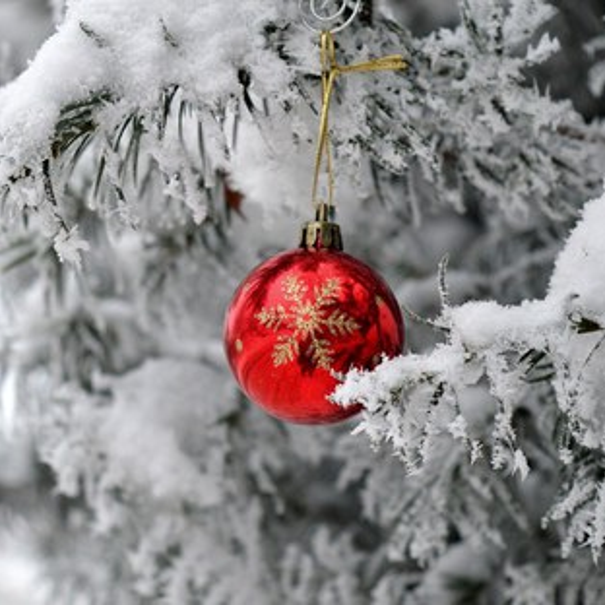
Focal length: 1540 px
Tell me how far into the scene point <367, 31> sits, measured from the camera. No need to be exact. Write numbers in words.
Five hundred sixty-two millimetres
What's the z-distance of the red christmas ornament @ <309, 326> from the camera? No need to be exact. Write numbers in words.
Five hundred millimetres
hey which is further back, point <481, 169> or point <390, 315>
Point <481, 169>
